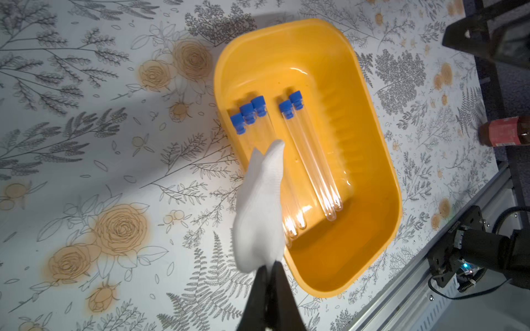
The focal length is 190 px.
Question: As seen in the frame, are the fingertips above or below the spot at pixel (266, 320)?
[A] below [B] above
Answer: [B]

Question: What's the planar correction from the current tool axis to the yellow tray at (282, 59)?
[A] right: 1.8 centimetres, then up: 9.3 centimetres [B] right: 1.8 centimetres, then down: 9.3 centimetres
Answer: [A]

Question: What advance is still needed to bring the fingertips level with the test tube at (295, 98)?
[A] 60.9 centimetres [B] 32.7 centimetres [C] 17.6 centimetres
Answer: [C]

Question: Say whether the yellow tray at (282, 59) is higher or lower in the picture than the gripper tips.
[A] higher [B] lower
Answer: [A]

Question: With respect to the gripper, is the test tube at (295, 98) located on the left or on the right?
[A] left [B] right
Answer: [B]

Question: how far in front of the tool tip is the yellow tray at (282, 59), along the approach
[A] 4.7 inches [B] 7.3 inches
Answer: [B]

